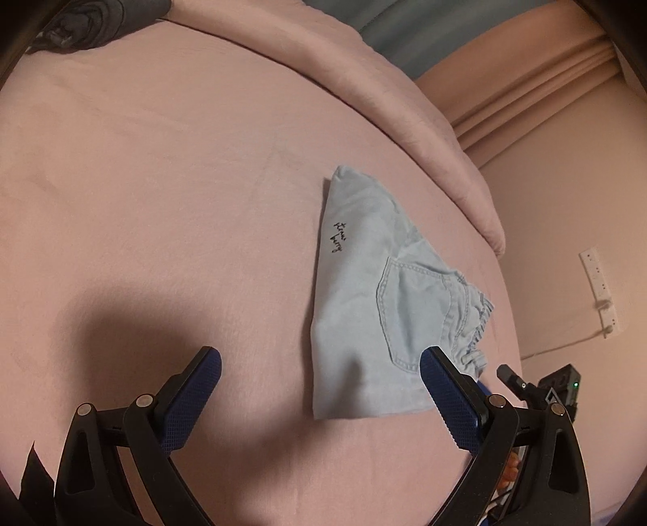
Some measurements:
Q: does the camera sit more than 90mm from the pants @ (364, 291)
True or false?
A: True
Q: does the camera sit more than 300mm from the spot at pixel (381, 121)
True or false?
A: True
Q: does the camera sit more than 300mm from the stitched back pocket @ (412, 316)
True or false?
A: False
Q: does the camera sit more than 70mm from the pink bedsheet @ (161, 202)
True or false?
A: True
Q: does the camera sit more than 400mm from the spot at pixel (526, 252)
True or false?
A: True
